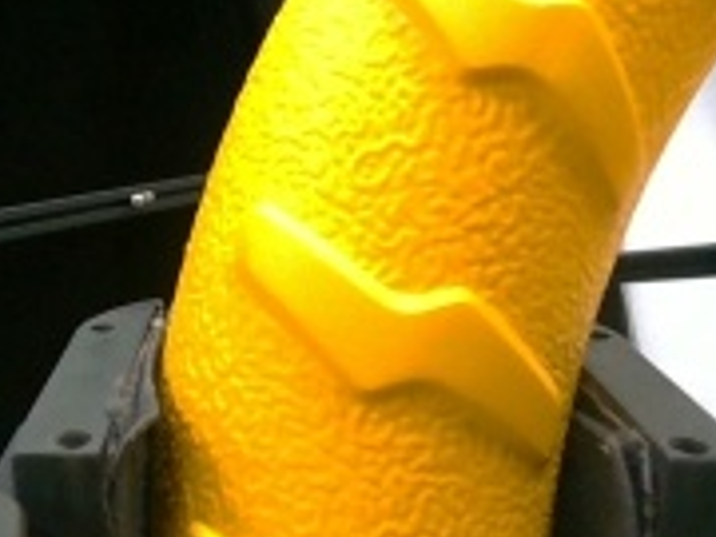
Estimate depth: the spot at pixel (316, 276).
Answer: It's roughly 7.4 cm from the lens.
how about the spot at pixel (41, 487), is it farther than 3 cm from the camera
Answer: Yes.
Distance of the spot at pixel (93, 348) from the lens?
Answer: Its depth is about 9.0 cm.
distance from camera to the spot at pixel (85, 93)?
Answer: 117.5 cm from the camera.
Find how much deeper the spot at pixel (93, 280) is than the spot at pixel (344, 491) in this image.
Answer: Looks like 108.3 cm.
The spot at pixel (562, 348) — depth?
Answer: Close to 8.1 cm.
